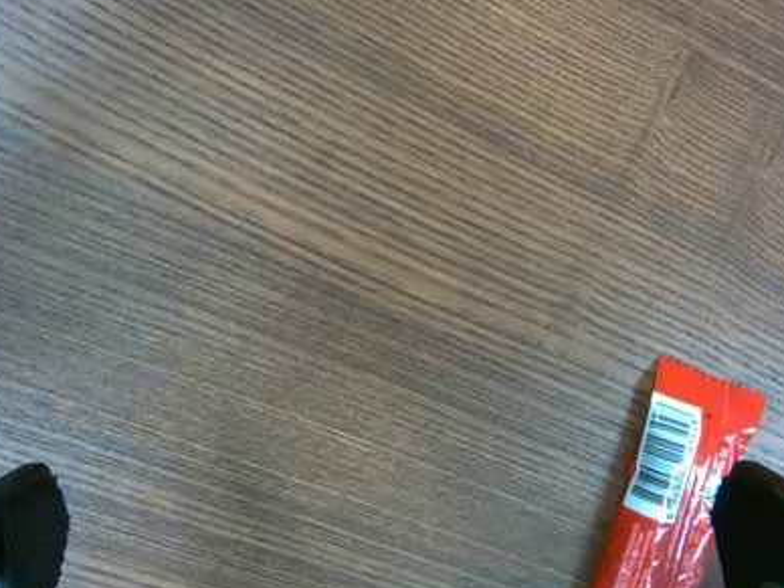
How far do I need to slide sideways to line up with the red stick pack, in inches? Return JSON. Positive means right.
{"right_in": 3.4}
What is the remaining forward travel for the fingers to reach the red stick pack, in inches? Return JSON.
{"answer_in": 3.0}
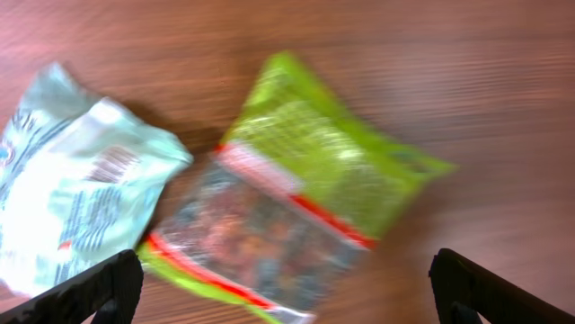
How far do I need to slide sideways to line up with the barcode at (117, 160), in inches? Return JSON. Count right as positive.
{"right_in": -3.3}
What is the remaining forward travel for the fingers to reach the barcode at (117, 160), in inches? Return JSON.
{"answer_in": 2.3}
